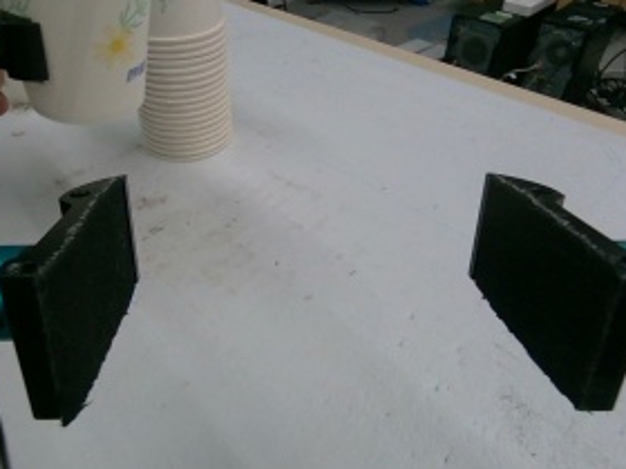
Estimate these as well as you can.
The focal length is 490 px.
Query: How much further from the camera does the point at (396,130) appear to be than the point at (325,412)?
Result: 19.4 centimeters.
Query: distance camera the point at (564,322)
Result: It's 9.0 centimeters away.
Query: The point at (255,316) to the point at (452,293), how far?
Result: I'd say 11.0 centimeters.
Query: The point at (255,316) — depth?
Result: About 25.7 centimeters from the camera.
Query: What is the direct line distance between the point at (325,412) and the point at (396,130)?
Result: About 26.3 centimeters apart.
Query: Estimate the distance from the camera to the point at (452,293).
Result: Roughly 27.7 centimeters.
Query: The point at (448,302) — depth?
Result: 27.2 centimeters.
